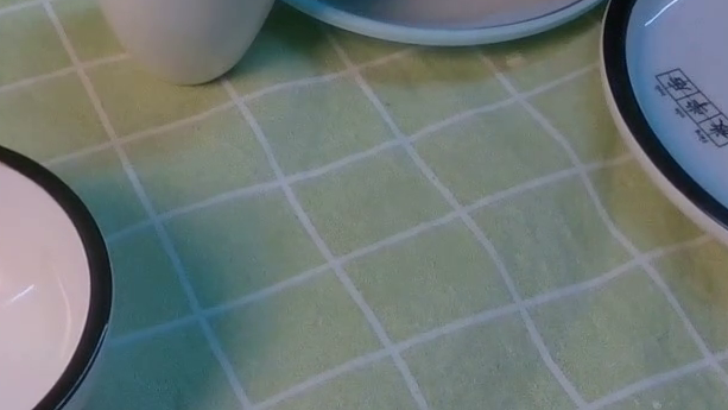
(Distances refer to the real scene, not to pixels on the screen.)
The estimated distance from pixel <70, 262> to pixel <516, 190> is 15.9 centimetres.
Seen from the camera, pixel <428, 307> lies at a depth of 34.1 centimetres.
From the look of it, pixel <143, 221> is 35.0 centimetres from the camera.
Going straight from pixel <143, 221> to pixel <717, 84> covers 21.4 centimetres.
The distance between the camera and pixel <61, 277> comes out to 28.9 centimetres.
